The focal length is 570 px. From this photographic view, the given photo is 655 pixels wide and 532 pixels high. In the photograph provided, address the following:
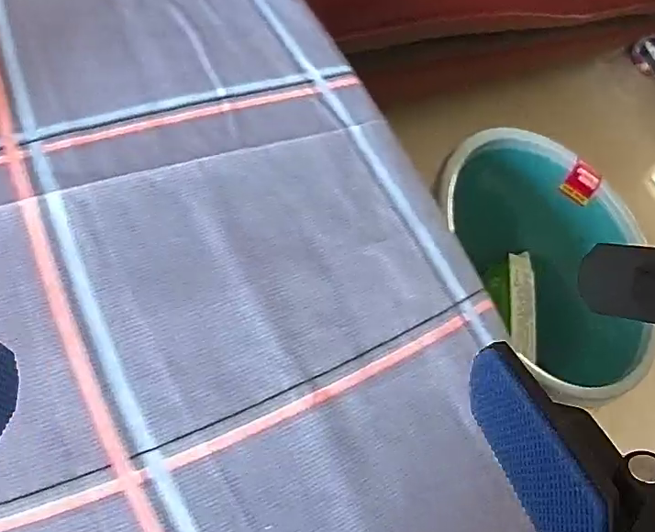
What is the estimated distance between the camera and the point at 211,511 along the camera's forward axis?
188 mm

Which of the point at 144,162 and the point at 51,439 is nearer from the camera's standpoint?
the point at 51,439

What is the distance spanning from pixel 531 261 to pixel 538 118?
2.650 ft

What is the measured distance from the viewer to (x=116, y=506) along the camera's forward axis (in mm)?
175

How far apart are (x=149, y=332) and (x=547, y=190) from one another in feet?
1.31

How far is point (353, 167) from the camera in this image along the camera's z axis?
0.29 m

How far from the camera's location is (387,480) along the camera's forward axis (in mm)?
218

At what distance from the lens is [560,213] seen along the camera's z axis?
19.63 inches

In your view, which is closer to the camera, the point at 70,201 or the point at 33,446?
the point at 33,446

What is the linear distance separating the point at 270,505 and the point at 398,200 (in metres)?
0.16

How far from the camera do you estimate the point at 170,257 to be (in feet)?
0.74

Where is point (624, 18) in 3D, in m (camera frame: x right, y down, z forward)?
(0.761, -0.571, 1.163)

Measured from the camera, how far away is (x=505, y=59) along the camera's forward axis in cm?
93.0

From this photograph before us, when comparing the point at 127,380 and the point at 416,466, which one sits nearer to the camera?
the point at 127,380

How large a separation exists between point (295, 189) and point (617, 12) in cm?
111.1

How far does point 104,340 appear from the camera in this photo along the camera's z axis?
20.1cm

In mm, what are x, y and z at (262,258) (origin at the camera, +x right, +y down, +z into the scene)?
(-28, -3, 243)
